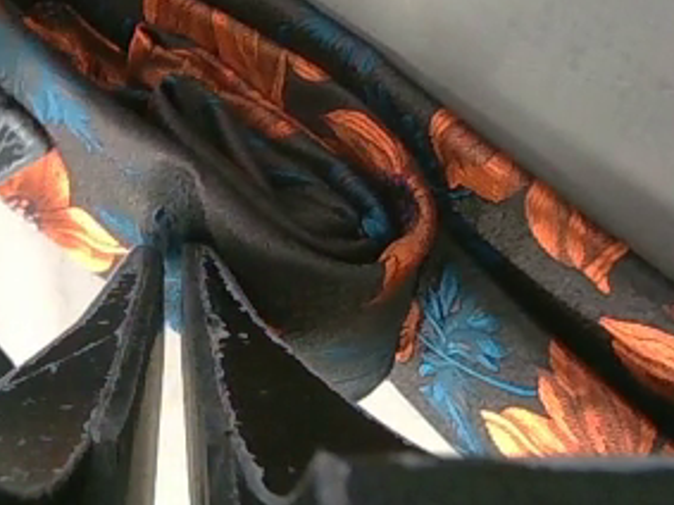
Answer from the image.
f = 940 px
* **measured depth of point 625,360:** 128 mm
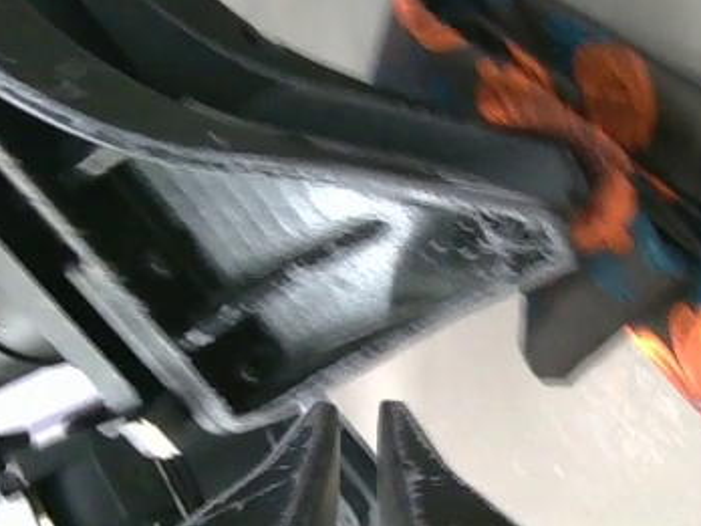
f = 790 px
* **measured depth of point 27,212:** 165 mm
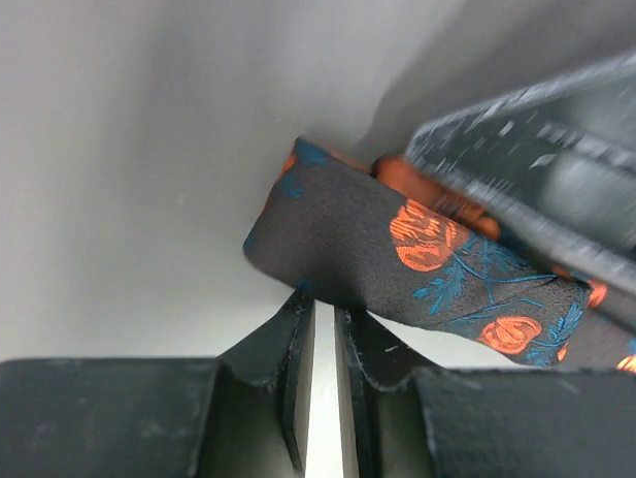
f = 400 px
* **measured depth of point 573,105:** 99 mm
